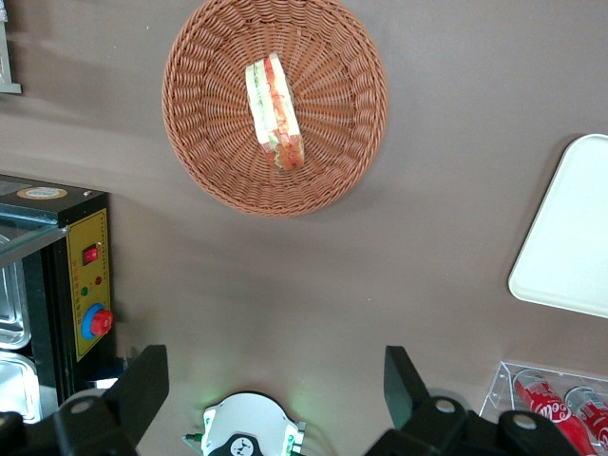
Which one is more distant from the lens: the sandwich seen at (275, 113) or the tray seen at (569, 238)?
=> the tray
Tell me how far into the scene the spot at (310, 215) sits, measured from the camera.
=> 572mm
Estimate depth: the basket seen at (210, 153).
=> 537mm
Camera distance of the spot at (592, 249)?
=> 558mm
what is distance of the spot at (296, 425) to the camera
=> 718mm
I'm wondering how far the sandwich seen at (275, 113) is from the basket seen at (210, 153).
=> 156mm
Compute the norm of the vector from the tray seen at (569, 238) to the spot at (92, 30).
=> 753mm
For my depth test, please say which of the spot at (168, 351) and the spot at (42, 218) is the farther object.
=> the spot at (168, 351)
